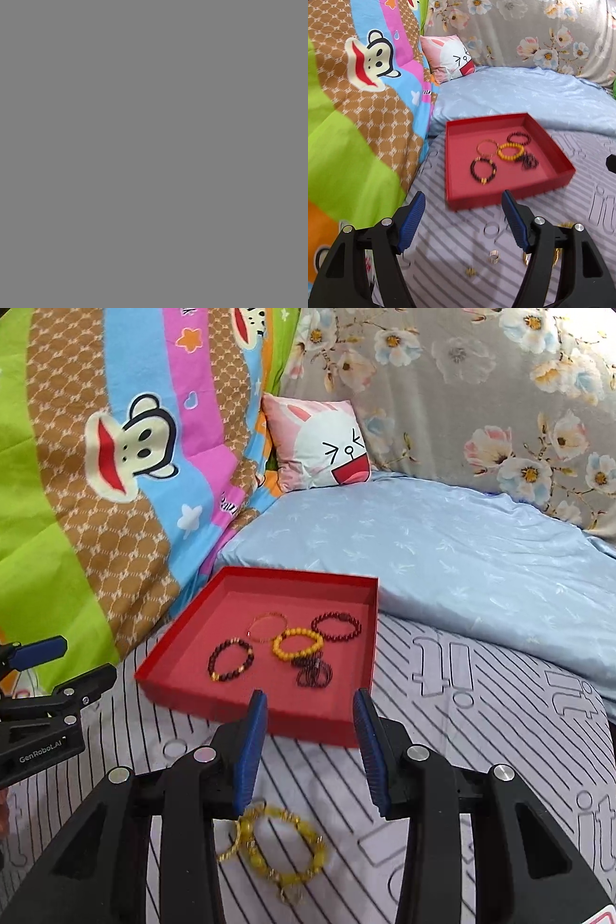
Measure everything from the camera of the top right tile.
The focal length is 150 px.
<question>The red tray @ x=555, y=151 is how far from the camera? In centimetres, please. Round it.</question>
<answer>28 centimetres</answer>
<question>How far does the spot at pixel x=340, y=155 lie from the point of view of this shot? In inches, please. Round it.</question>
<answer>7 inches</answer>
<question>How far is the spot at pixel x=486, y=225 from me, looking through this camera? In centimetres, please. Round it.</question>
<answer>22 centimetres</answer>
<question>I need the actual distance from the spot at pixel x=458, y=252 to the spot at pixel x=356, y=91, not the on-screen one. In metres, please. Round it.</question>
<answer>0.36 metres</answer>
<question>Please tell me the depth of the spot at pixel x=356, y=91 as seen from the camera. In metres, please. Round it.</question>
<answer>0.22 metres</answer>
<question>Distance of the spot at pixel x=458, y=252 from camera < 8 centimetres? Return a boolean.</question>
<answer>false</answer>
